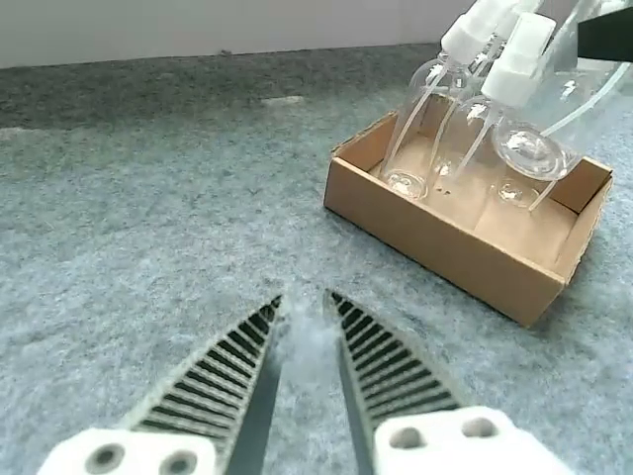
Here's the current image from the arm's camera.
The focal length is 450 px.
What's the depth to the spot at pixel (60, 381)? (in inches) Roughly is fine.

about 8 inches

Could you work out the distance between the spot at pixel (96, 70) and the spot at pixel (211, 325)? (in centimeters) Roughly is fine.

about 29 centimeters

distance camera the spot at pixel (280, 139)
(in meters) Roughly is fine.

about 0.37 meters

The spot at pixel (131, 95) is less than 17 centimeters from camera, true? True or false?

false

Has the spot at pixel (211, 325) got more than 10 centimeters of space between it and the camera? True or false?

true

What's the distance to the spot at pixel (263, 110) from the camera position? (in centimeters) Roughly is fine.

about 39 centimeters

